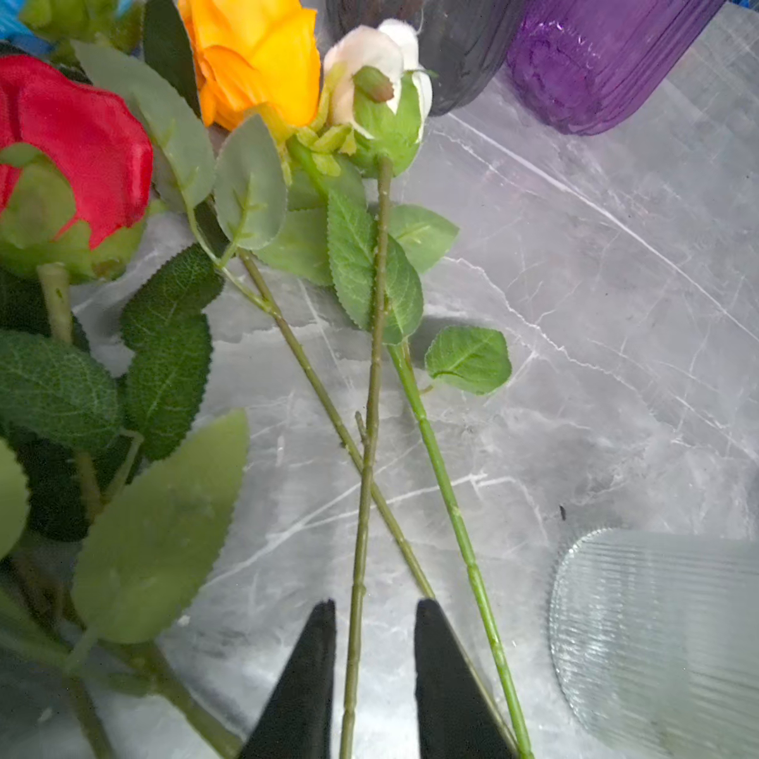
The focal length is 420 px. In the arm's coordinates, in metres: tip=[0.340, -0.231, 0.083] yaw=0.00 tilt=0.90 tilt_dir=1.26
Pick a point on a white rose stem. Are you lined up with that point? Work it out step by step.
White rose stem: at (368, 460)
Spot straight below the gripper: (306, 605)
Offset right in the image: about 0.021 m
Offset up in the image: about 0.050 m
Image right, in the arm's axes = (cos(yaw), sin(yaw)) = (cos(0.00), sin(0.00)) = (1.000, 0.000)
Image up, in the arm's axes = (-sin(yaw), cos(yaw)) = (0.000, 1.000)
Move = offset right * image right + offset up * image up = 0.021 * (1.000, 0.000) + 0.050 * (0.000, 1.000) = (0.021, 0.050) m
Target = tip + move = (0.340, -0.231) + (0.021, 0.050) = (0.361, -0.181) m
Distance to move = sqrt(0.021^2 + 0.050^2) = 0.054 m
Lined up (within 0.02 m)? 0.054 >= 0.02, so no
